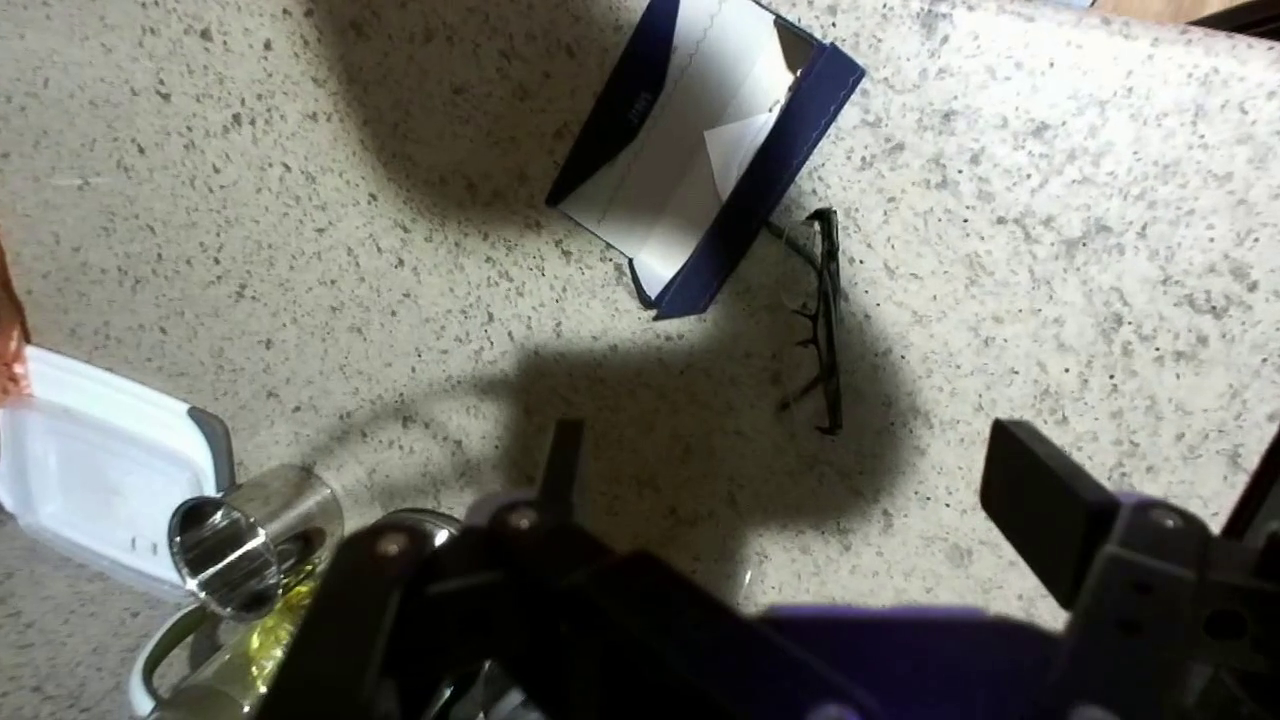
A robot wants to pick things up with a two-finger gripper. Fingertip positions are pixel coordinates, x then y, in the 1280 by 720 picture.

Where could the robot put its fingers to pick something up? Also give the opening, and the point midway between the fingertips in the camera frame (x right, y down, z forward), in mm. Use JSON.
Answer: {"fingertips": [[721, 149], [793, 221]], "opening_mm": 57, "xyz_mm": [62, -99, 410]}

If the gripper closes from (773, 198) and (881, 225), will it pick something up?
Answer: No

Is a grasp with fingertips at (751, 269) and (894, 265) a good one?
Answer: No

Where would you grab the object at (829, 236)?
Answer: [[789, 327], [850, 196]]

